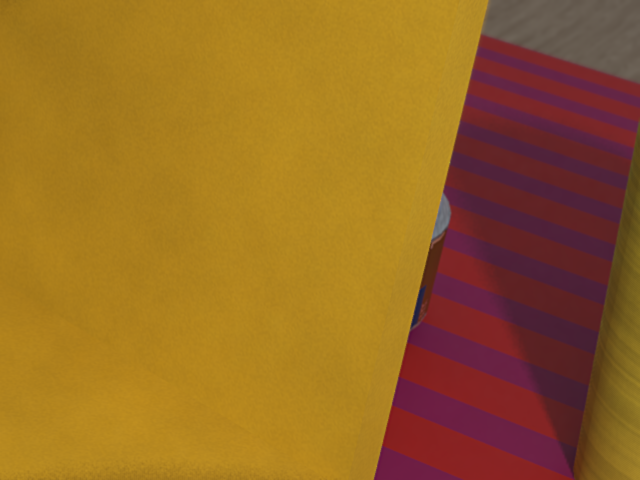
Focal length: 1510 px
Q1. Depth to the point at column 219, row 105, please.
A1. 30.8 cm

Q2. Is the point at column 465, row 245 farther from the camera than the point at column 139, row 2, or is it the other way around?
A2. the point at column 465, row 245

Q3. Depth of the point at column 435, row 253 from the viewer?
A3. 38.9 cm

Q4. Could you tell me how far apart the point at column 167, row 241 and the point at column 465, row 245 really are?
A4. 15.5 cm

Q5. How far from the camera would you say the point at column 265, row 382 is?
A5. 31.8 cm

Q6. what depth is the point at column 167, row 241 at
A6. 32.6 cm

